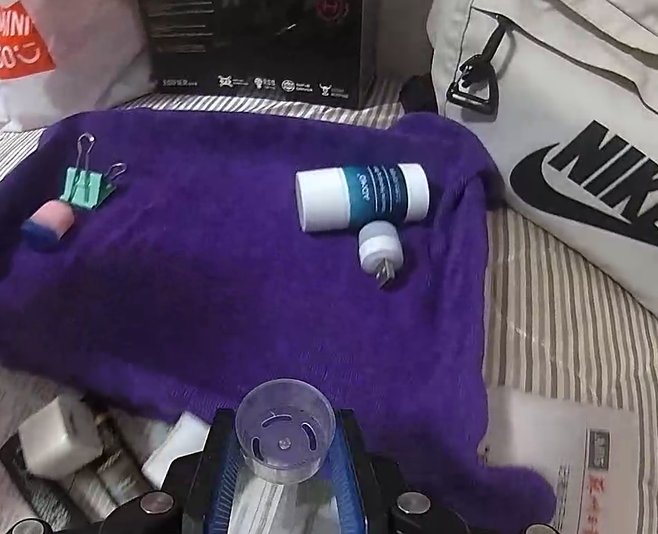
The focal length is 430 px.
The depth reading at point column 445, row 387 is 168mm.
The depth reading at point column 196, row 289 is 229mm.
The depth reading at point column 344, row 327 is 215mm.
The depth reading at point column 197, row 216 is 269mm.
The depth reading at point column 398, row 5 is 359mm.
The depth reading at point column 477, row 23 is 229mm.
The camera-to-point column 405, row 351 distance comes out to 206mm.
